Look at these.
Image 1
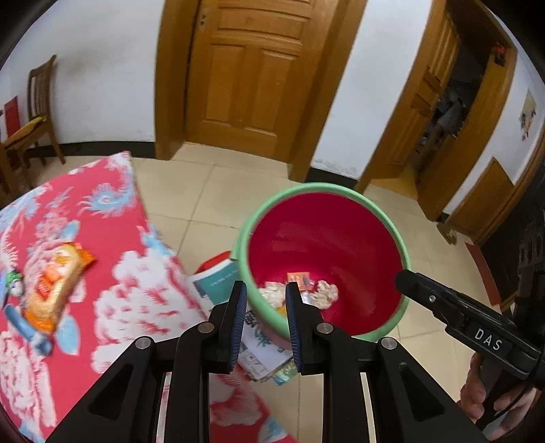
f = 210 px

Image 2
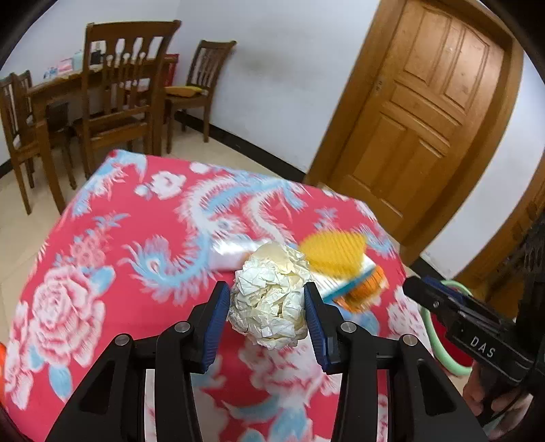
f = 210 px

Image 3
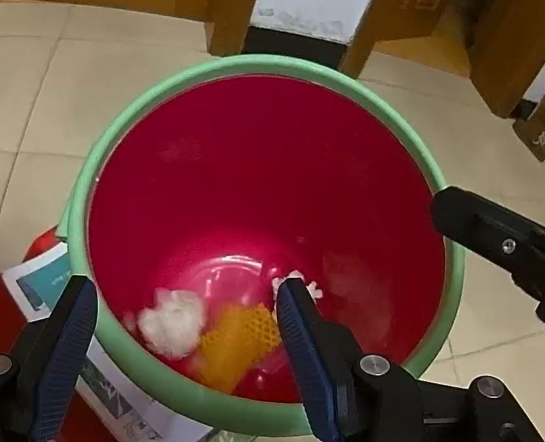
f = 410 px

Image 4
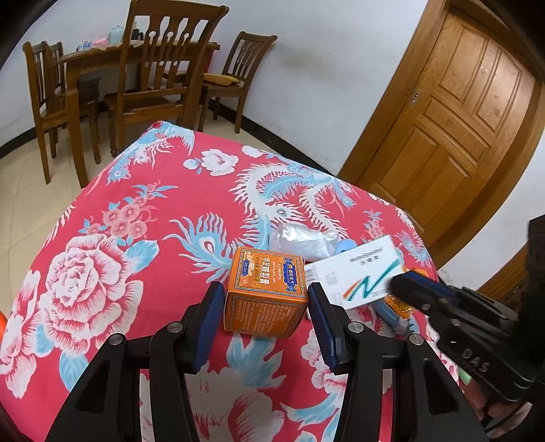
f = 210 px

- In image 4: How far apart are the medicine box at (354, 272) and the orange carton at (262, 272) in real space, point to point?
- About 3.0 inches apart.
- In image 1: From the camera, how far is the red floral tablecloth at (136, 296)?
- About 6.0 inches.
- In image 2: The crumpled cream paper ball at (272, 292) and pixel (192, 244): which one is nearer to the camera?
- The crumpled cream paper ball at (272, 292) is closer to the camera.
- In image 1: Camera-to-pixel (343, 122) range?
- I'd estimate 39.3 inches.
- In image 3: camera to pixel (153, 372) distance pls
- The depth is 6.5 inches.
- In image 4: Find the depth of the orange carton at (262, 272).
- Maybe 5.0 inches.
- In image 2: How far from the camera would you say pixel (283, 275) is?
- That's 4.8 inches.
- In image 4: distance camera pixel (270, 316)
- Close to 4.9 inches.
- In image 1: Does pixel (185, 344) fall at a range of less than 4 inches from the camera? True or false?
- True
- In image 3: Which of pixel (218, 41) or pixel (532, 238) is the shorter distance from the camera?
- It looks like pixel (532, 238) is nearer.
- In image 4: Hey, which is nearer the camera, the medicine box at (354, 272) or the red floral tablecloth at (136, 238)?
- The medicine box sits closer.
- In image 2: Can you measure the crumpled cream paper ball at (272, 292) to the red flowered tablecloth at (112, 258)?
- It's about 7.7 inches.
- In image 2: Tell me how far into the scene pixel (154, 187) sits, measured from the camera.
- 11.5 inches or so.
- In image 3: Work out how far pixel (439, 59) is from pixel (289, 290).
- The distance is about 79.0 inches.
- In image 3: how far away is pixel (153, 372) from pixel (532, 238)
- ~6.2 inches
